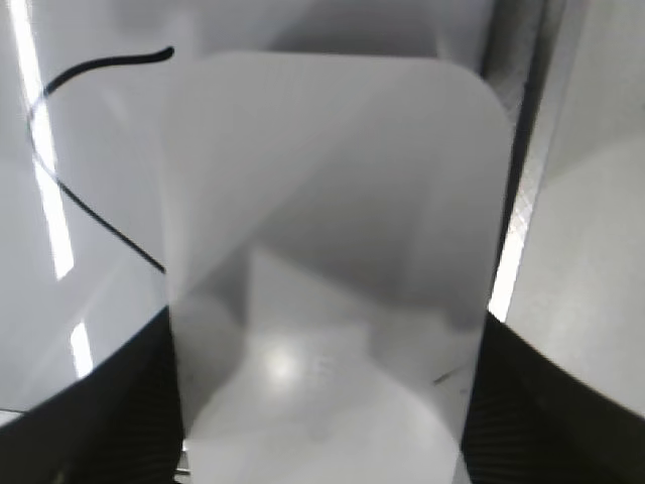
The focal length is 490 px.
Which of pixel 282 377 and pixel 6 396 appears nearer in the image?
pixel 282 377

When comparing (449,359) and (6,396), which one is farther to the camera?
(6,396)

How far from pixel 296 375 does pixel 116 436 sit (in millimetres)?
35

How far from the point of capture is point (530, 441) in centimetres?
7.9

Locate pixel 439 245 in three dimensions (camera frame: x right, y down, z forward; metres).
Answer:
(0.021, 0.004, 0.092)

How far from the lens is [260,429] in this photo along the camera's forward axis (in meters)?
0.102

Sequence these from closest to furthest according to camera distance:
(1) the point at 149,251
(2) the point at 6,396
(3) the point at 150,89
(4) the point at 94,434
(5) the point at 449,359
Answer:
(4) the point at 94,434, (5) the point at 449,359, (3) the point at 150,89, (1) the point at 149,251, (2) the point at 6,396

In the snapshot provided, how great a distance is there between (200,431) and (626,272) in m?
0.120

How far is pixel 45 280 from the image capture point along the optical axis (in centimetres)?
14.9

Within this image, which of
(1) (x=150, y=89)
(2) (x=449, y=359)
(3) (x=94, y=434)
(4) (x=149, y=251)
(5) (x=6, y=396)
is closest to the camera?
(3) (x=94, y=434)

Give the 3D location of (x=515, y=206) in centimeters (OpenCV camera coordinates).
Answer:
(4.8, -0.4, 12.6)

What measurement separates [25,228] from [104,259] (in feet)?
0.075

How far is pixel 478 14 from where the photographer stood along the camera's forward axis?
0.106 metres

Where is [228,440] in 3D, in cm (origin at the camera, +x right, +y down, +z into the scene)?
(-2.0, 4.5, 10.4)

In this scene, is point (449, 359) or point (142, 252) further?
point (142, 252)

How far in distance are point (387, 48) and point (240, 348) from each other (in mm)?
71

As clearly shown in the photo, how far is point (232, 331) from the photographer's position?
9.7 cm

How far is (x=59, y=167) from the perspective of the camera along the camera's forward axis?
0.131m

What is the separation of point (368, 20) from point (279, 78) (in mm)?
34

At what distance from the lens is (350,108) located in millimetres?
86

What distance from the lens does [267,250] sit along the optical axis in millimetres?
92

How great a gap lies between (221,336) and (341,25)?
7.1cm

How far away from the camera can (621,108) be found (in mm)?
119
